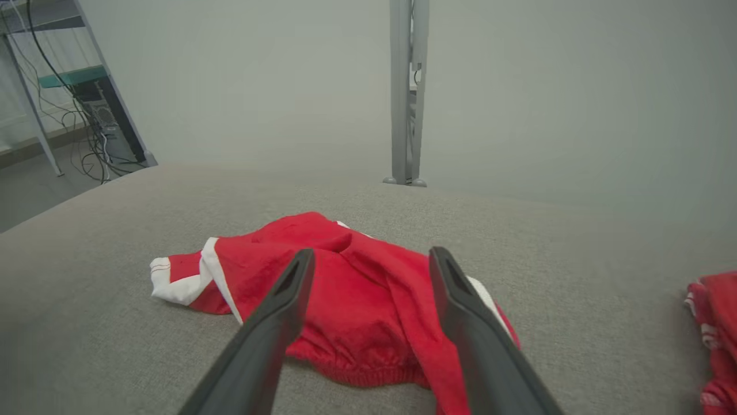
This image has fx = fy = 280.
Estimate the camera's range to pixel <277, 325>. Use inches.
~2.9 inches
Estimate the camera's range to pixel <130, 142>. Use inches.
~64.4 inches
Estimate the camera's range to pixel <540, 34>. Use inches.
~19.3 inches
Estimate the camera's range to pixel <194, 30>. Use inches.
~28.6 inches
Estimate the camera's range to pixel <110, 386>. Use inches.
~8.0 inches
Estimate the camera's range to pixel <251, 199>. Use inches.
~16.3 inches
how far away is pixel <194, 30> from pixel <165, 286>
Use inches.
~31.5 inches
